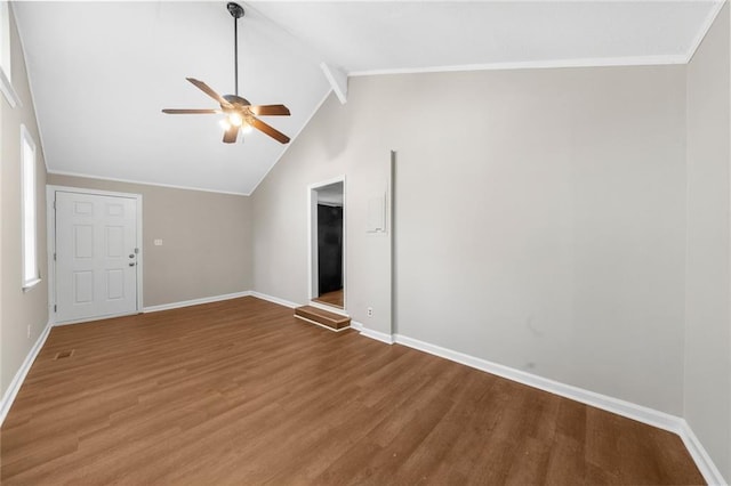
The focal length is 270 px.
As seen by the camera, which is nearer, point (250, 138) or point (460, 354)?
point (460, 354)

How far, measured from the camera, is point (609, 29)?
1721mm

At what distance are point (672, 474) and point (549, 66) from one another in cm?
284

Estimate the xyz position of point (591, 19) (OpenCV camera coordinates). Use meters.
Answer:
(1.44, -1.42, 1.70)

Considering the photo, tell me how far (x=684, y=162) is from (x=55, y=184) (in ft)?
22.9

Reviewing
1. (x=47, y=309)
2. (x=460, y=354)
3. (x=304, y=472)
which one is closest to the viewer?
(x=304, y=472)

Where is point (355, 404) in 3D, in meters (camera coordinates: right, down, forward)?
(-0.07, 1.25, 2.06)

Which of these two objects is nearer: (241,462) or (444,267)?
(241,462)

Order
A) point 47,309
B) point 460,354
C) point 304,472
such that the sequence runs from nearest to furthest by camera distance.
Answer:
point 304,472, point 460,354, point 47,309

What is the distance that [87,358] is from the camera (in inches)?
111

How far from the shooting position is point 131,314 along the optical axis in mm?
4469

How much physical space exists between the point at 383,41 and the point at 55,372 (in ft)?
14.5

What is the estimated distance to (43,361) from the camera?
8.95 feet

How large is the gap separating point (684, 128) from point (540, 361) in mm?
1937

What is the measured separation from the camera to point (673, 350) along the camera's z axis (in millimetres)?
1802

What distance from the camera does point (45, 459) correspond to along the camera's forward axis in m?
1.52

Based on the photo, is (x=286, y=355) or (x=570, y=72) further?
(x=286, y=355)

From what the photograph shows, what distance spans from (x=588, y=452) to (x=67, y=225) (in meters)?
6.41

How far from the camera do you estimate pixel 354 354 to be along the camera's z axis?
9.63 ft

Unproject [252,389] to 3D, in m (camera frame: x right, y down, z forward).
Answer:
(-0.95, 1.24, 2.25)

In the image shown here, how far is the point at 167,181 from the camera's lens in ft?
15.7

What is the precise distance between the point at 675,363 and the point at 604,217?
42.0 inches

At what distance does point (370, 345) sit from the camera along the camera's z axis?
126 inches
